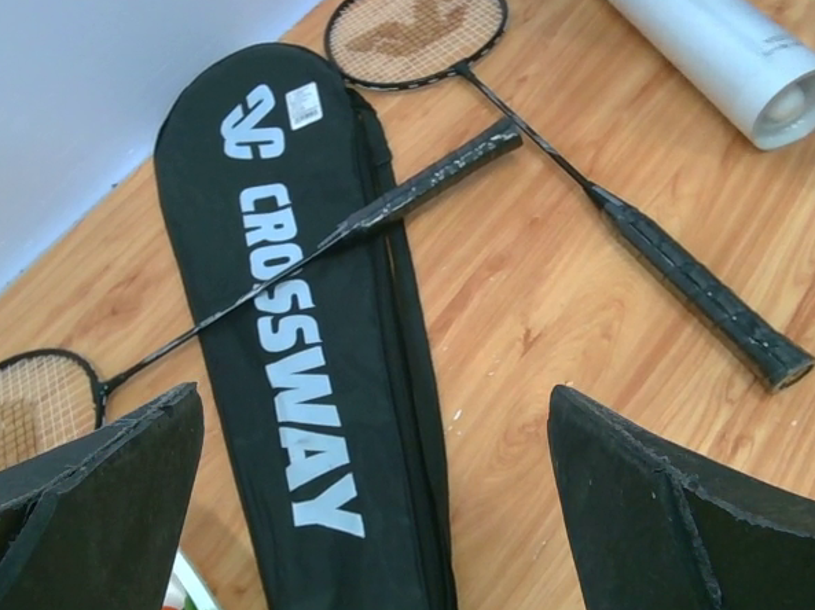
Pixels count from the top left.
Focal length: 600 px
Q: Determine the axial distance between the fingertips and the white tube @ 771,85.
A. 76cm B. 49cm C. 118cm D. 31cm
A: D. 31cm
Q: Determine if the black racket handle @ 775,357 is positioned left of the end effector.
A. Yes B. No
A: B. No
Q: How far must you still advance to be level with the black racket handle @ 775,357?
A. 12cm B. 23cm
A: A. 12cm
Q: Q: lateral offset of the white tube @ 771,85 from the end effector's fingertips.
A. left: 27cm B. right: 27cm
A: B. right: 27cm
